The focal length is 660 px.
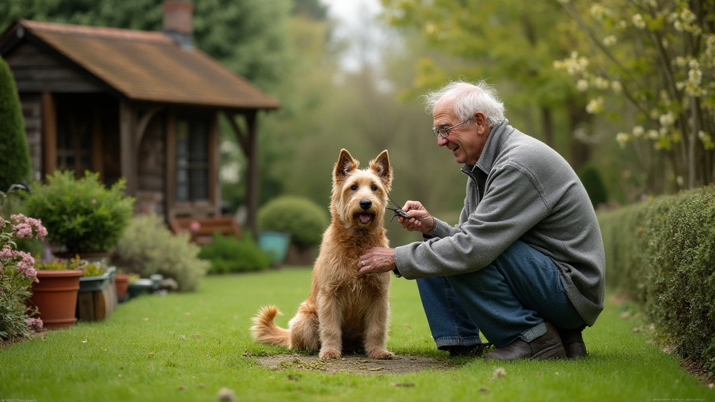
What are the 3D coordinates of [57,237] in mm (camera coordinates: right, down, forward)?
(-3473, 424, 7637)

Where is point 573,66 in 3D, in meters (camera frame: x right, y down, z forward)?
(2.99, -1.86, 9.10)

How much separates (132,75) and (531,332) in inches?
453

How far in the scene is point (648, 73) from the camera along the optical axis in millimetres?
10789

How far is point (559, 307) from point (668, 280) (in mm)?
1245

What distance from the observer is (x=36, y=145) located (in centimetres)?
1327

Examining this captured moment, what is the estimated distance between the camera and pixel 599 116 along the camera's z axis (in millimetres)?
22453

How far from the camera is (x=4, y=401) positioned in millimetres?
3521

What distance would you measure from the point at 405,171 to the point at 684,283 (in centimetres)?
2309

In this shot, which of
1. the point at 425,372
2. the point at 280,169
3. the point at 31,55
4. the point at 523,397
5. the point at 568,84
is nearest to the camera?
the point at 523,397

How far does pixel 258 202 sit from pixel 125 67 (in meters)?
16.1

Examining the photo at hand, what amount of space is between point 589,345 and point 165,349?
11.1 feet

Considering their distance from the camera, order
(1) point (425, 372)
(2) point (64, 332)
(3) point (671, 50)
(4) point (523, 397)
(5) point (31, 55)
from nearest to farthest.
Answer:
(4) point (523, 397) → (1) point (425, 372) → (2) point (64, 332) → (3) point (671, 50) → (5) point (31, 55)

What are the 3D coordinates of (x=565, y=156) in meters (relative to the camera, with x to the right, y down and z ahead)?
(7.82, -1.67, 24.77)

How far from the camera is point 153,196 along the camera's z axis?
584 inches

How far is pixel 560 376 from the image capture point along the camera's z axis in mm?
3891

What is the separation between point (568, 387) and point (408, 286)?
8908 millimetres

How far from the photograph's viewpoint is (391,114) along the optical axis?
28.7 meters

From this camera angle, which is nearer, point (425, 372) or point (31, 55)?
point (425, 372)

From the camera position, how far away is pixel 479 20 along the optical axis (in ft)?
61.2

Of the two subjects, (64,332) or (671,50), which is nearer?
(64,332)

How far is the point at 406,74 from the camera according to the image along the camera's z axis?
2920 cm

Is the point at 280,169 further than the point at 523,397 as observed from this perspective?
Yes
